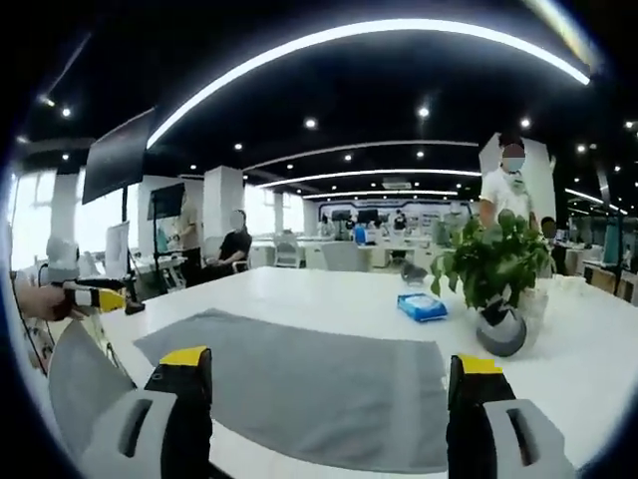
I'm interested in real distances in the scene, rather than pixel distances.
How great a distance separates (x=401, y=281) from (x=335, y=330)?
59.3 cm

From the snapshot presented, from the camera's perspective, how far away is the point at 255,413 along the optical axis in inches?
9.17

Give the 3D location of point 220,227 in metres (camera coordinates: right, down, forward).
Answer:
(-2.157, -0.584, 3.840)

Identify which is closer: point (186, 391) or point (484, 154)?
point (186, 391)

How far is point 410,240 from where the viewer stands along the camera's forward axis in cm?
328.5

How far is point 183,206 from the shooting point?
7.049 feet

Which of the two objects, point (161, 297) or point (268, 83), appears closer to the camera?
point (161, 297)

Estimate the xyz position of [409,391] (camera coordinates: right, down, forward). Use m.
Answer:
(0.134, 0.223, 0.275)

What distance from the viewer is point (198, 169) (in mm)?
3757

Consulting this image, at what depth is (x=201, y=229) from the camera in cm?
407.5

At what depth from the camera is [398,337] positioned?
1.531ft

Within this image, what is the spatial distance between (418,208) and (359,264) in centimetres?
418.5

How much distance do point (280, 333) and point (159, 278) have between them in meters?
2.047

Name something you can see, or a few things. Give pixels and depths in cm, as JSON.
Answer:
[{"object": "blue pack", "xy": [421, 306], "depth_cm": 56.6}, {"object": "potted plant", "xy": [498, 284], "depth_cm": 36.6}]

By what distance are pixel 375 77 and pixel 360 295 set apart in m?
2.689

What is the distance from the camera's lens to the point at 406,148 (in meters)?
3.831

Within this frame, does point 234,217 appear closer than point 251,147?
Yes

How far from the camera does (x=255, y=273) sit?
127.2 cm
